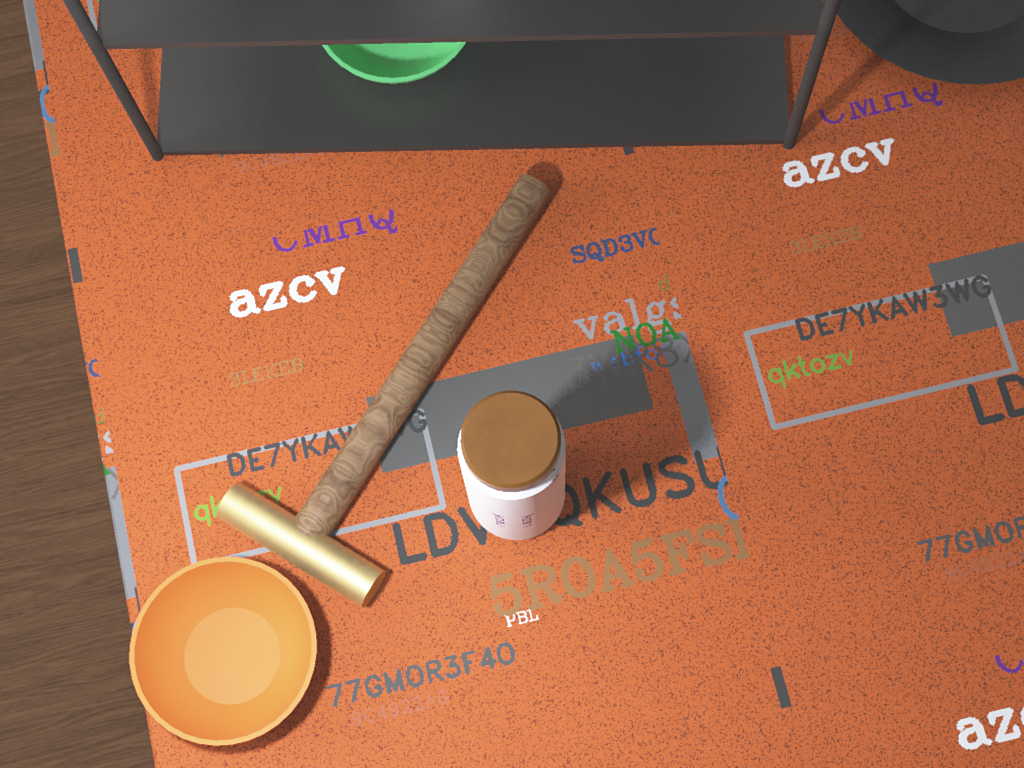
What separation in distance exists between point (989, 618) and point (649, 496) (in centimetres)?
22.4

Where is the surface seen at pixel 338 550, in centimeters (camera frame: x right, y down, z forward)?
(-10.8, 10.4, 103.6)

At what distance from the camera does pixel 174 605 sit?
3.397 feet

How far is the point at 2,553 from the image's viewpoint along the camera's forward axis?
1.71 m

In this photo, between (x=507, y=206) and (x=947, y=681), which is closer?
(x=947, y=681)

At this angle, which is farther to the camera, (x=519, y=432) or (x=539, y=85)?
(x=539, y=85)

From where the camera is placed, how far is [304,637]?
3.358ft

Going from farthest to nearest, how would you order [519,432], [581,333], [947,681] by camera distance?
[581,333] → [947,681] → [519,432]

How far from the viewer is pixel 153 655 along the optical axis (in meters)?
1.03

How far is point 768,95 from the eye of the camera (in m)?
1.14

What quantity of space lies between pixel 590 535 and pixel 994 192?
359mm

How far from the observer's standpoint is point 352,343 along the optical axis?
1.10 metres

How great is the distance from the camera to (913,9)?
115.3 cm

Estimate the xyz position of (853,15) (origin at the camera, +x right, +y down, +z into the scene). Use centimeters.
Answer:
(23.4, -25.3, 114.2)

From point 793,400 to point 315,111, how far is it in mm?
379

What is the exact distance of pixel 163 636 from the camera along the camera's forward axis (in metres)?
1.03

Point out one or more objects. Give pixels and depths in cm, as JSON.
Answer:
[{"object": "bowl", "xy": [223, 651], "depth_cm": 104.0}]

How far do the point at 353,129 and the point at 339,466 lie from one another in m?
0.24
